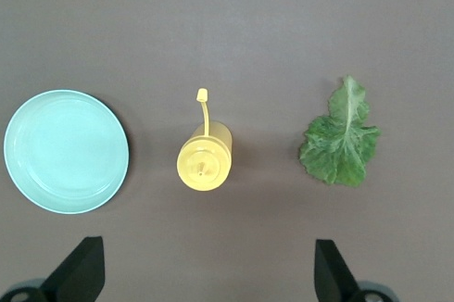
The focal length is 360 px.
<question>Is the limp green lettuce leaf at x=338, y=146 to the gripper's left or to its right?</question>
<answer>right</answer>
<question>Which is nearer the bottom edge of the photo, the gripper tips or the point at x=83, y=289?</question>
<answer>the point at x=83, y=289</answer>
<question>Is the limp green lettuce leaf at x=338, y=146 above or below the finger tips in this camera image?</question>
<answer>above</answer>
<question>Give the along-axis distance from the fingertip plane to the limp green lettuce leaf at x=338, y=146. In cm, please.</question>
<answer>roughly 38.9 centimeters</answer>
